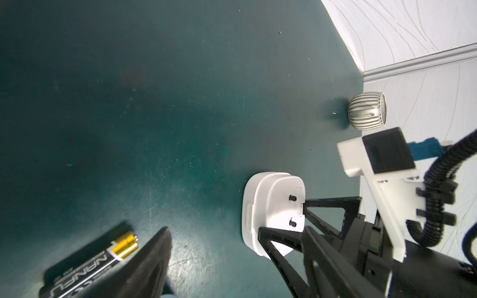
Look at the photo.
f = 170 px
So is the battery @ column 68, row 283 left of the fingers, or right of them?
left

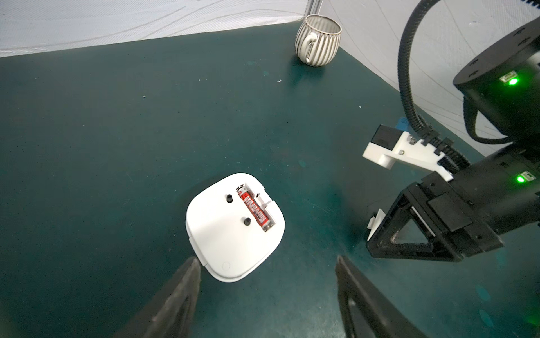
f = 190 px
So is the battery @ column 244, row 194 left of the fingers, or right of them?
left

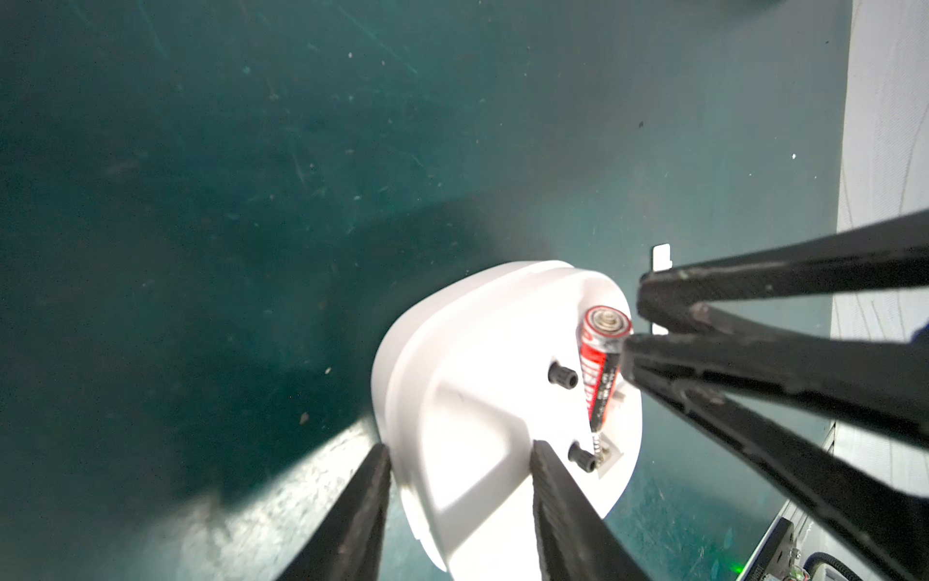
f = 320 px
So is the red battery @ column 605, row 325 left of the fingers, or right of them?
right

